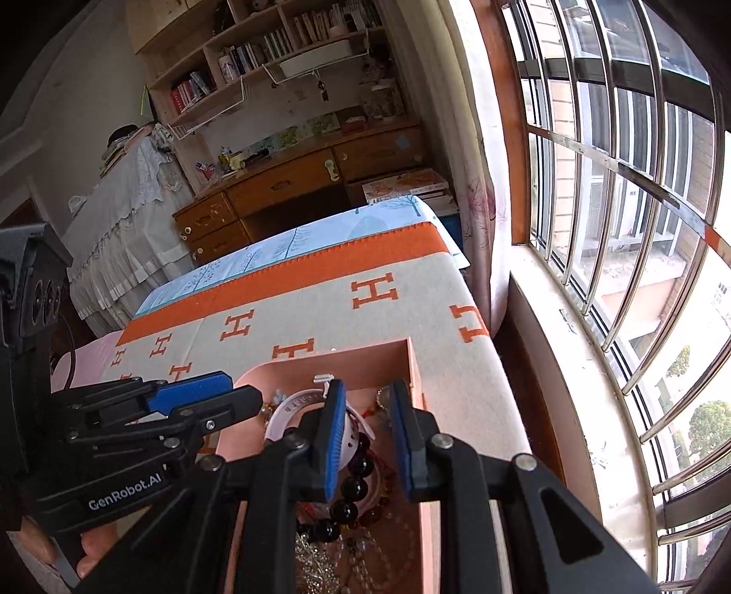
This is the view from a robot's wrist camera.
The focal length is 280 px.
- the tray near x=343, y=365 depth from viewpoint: 0.18 meters
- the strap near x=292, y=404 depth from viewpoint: 0.18 meters
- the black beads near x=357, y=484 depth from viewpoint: 0.13 meters
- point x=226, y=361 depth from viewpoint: 0.28 meters
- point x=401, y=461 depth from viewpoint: 0.08 meters
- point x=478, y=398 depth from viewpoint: 0.18 meters
